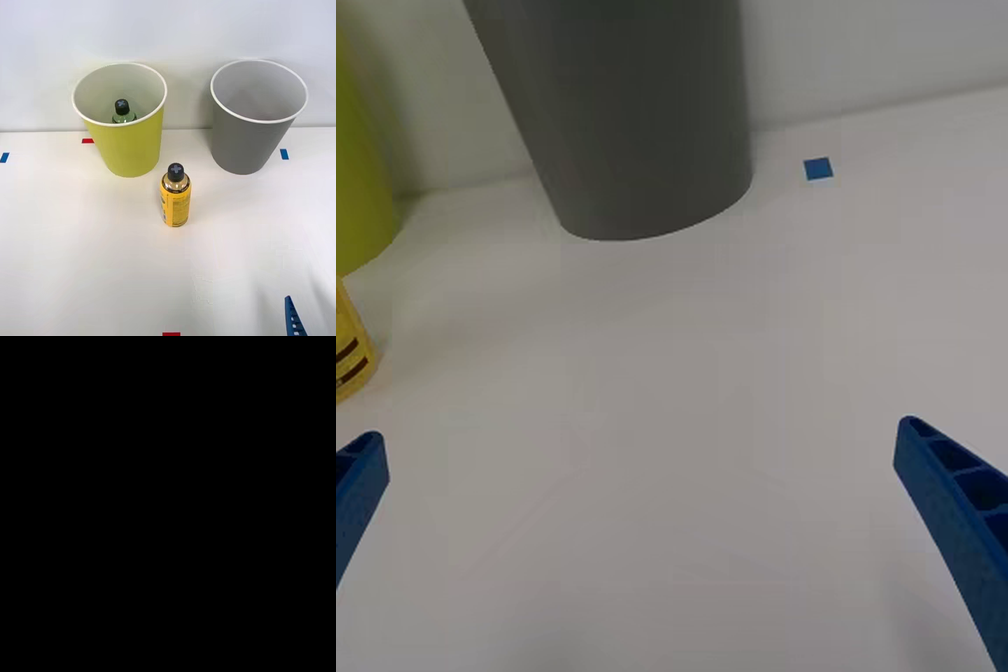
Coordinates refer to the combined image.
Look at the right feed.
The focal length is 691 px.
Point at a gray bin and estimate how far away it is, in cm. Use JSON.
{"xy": [612, 53], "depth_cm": 41.9}
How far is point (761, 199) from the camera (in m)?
0.50
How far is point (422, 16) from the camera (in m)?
0.59
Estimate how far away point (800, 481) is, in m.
0.27
